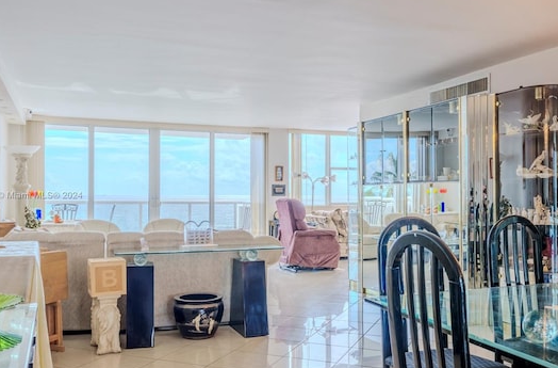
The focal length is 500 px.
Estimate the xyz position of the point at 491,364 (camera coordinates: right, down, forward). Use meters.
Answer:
(0.85, 0.72, 1.97)

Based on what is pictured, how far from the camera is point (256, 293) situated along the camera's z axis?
4197mm

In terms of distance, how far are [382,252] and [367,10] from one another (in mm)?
1776

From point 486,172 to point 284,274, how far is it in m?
3.80

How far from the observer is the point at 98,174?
8.87 m

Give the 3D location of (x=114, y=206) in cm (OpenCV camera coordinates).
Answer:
(-297, 41, 900)

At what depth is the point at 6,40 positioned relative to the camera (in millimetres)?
3959

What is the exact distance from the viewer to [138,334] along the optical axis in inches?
151

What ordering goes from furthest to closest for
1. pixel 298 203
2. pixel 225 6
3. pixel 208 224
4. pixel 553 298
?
pixel 208 224 → pixel 298 203 → pixel 225 6 → pixel 553 298

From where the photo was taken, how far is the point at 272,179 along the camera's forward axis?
9.72m

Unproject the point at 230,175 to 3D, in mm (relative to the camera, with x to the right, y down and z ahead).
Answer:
(-953, -166, 9796)

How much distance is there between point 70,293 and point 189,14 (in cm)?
249

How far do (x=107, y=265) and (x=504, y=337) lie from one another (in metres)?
3.02

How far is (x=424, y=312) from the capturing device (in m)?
1.41

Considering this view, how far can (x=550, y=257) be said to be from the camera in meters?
3.89

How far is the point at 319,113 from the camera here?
25.7ft

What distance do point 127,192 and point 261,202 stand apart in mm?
2493

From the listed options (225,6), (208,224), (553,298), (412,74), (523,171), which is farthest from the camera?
(208,224)

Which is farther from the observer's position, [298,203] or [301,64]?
[298,203]

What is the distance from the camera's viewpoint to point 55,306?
149 inches

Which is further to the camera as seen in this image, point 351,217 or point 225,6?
point 351,217

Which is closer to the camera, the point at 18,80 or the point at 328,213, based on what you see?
the point at 18,80

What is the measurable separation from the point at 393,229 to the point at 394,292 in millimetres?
805
